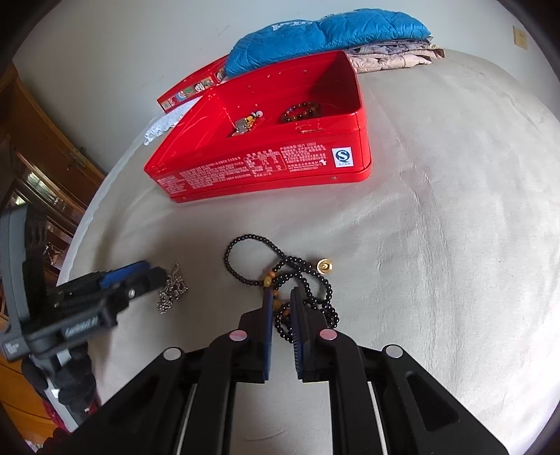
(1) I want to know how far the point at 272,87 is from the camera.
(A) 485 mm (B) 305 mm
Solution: (B) 305 mm
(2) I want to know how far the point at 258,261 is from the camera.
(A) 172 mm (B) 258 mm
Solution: (A) 172 mm
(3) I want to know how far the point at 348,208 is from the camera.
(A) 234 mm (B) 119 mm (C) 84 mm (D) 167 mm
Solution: (D) 167 mm
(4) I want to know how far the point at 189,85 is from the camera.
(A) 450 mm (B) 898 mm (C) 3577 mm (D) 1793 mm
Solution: (A) 450 mm
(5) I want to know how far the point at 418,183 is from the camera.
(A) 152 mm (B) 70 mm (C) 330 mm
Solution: (A) 152 mm
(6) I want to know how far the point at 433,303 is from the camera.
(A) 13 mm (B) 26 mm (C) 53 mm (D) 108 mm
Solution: (D) 108 mm
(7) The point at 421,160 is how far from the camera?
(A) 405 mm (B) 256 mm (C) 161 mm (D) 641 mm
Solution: (C) 161 mm
